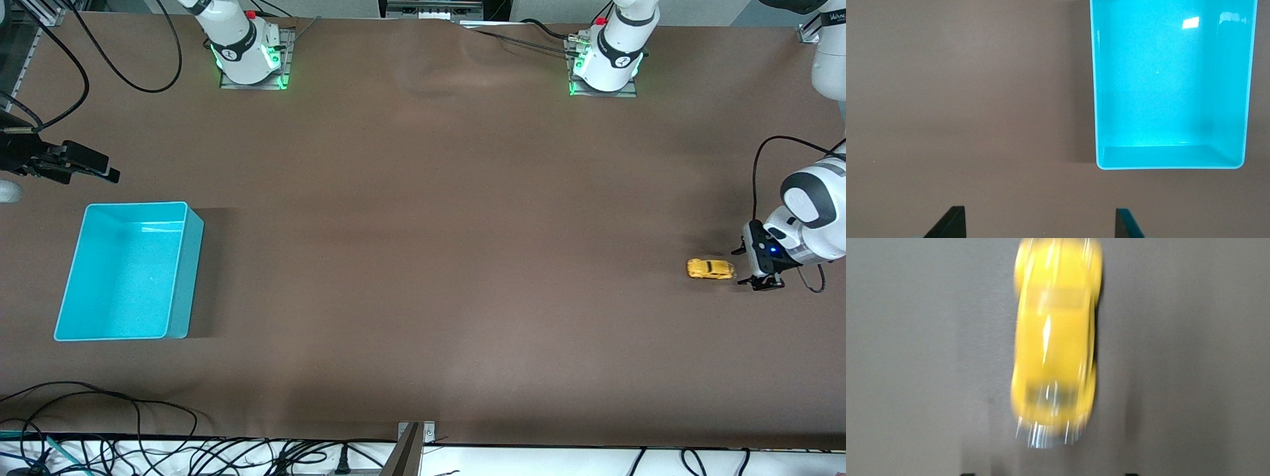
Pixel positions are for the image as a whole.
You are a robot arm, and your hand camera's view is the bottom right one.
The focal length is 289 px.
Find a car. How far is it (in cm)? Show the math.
Position in the image: (1054, 333)
Edges: (1014, 339), (1095, 342)
Apparent span = √((1095 - 1014)² + (342 - 339)²) = 81 px
Actual span ≈ 4.2 cm
Depth = focal length × actual span / apparent span = 289 × 4.2 / 81 = 15.0 cm
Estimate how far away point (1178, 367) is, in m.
0.17
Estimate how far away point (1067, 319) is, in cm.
14.2
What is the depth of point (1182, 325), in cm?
17.4
